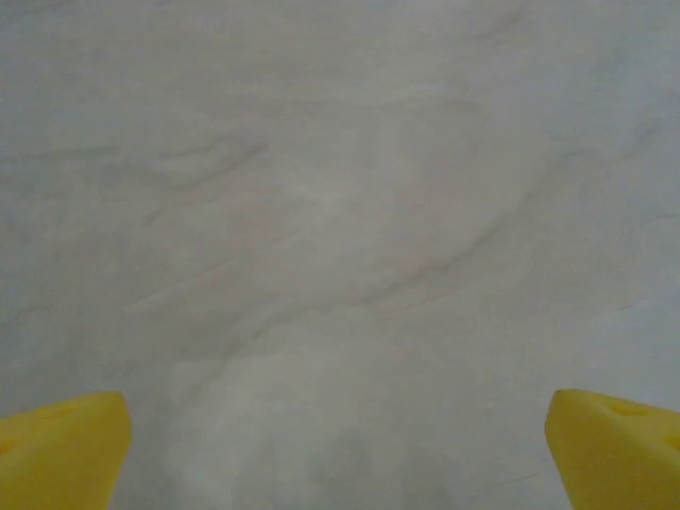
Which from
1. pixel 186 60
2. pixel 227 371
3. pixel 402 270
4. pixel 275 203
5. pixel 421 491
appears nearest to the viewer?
pixel 421 491

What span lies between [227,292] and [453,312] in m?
0.12

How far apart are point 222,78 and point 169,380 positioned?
212mm

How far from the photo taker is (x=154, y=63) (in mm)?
308

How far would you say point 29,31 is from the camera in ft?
1.07

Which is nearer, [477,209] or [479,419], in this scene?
[479,419]

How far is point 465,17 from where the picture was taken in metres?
0.33

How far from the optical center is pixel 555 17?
0.32m

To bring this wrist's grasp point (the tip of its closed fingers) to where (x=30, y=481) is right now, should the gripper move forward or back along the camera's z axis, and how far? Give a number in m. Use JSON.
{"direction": "back", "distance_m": 0.028}

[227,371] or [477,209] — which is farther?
[477,209]

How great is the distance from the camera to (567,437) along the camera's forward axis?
0.283ft

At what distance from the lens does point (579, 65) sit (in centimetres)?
29.9

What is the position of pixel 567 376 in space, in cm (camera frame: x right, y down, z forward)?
(11.4, 5.9, 20.2)

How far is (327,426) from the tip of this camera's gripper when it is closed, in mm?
111

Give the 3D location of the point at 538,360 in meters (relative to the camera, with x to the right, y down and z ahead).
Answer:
(0.102, 0.052, 0.206)

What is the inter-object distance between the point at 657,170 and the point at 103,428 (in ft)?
1.03

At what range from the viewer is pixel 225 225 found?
0.24m

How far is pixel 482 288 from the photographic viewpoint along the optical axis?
224 millimetres

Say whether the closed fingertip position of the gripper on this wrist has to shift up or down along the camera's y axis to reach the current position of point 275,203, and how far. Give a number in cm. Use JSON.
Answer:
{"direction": "up", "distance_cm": 6.7}

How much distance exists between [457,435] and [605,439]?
0.13 meters

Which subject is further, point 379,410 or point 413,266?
point 413,266

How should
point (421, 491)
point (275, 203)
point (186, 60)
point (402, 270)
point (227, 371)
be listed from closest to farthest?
1. point (421, 491)
2. point (227, 371)
3. point (402, 270)
4. point (275, 203)
5. point (186, 60)

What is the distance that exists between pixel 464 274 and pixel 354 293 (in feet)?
0.20

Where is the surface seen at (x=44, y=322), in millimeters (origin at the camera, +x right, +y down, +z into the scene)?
(-154, 35, 219)

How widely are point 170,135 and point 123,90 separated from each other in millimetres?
59

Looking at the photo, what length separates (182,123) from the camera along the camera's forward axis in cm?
28.0

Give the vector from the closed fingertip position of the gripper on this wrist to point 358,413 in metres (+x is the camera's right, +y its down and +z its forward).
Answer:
(0.011, 0.039, 0.104)
